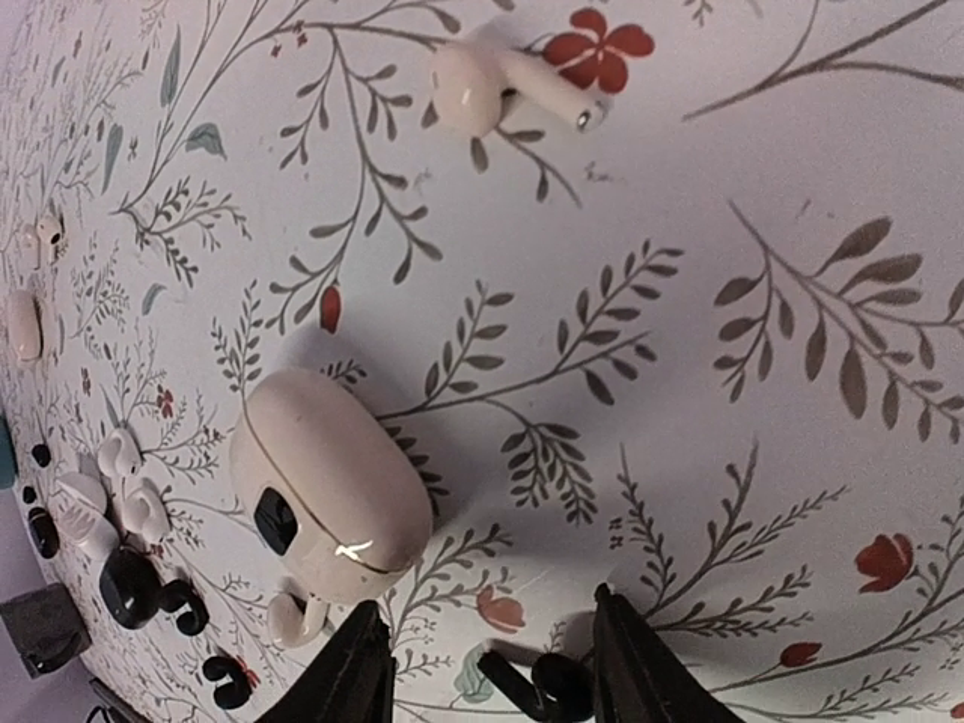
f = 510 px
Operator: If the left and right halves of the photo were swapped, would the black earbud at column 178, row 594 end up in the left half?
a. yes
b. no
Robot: b. no
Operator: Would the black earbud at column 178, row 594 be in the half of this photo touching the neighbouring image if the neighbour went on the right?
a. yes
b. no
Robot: b. no
